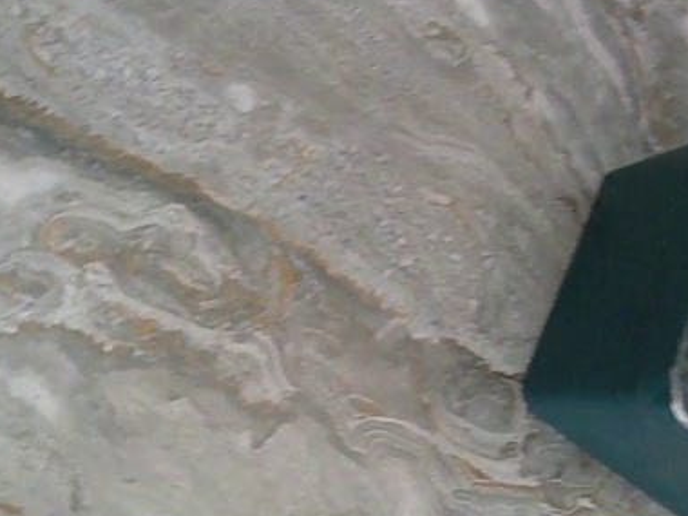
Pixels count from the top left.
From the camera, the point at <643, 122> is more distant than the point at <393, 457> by 3.5 inches.
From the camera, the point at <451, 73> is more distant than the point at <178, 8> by 1.9 inches.
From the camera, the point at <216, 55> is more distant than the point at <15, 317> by 1.6 inches.
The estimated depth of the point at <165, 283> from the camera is 8.8 inches.
